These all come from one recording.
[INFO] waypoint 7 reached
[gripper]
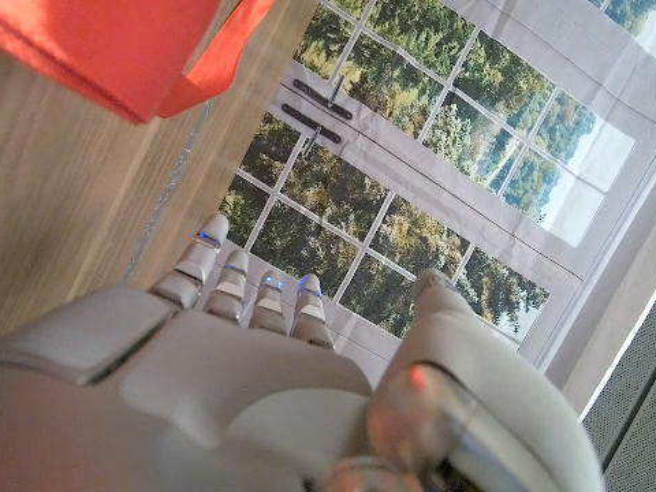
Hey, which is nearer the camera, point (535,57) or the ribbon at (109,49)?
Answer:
the ribbon at (109,49)
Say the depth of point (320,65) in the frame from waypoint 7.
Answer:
58.4 cm
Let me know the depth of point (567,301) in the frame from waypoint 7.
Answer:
66.8 cm
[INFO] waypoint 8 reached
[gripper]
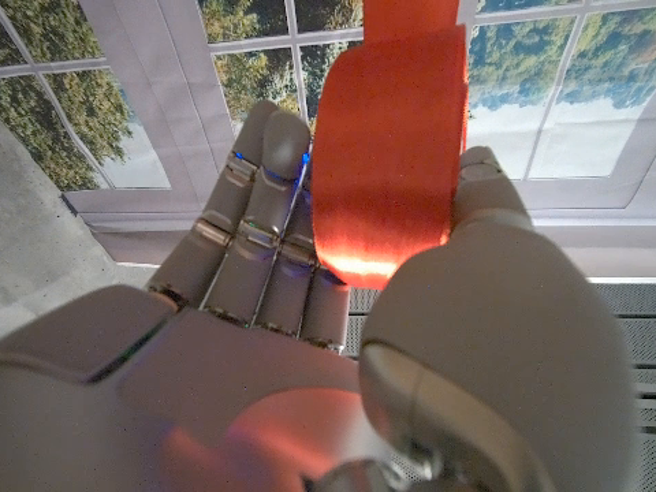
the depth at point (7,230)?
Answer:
57.3 cm
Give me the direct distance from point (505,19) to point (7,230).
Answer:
88.3 cm
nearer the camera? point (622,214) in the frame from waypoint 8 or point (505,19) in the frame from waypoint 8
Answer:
point (505,19) in the frame from waypoint 8
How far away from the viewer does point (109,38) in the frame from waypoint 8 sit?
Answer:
41.2 cm
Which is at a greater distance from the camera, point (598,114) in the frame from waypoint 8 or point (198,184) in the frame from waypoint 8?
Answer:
point (198,184) in the frame from waypoint 8
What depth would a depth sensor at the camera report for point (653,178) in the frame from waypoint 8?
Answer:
47.3 cm
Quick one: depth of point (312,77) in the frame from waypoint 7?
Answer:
58.3 cm
